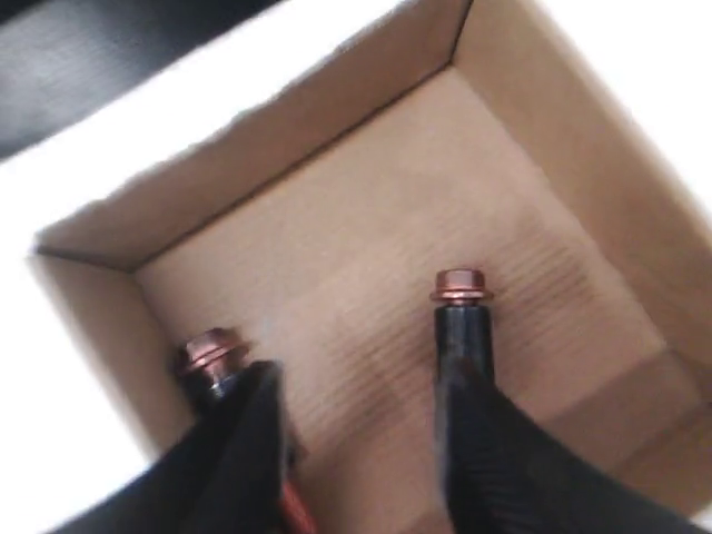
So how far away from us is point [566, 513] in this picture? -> The camera is 2.5 in from point [566, 513].
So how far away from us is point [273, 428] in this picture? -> The camera is 3.9 in from point [273, 428].
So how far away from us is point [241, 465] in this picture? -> The camera is 3.1 in from point [241, 465].
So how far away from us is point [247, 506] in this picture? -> The camera is 3.2 in from point [247, 506].
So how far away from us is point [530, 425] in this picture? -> The camera is 3.5 in from point [530, 425].
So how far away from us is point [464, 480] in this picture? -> The camera is 3.7 in from point [464, 480].
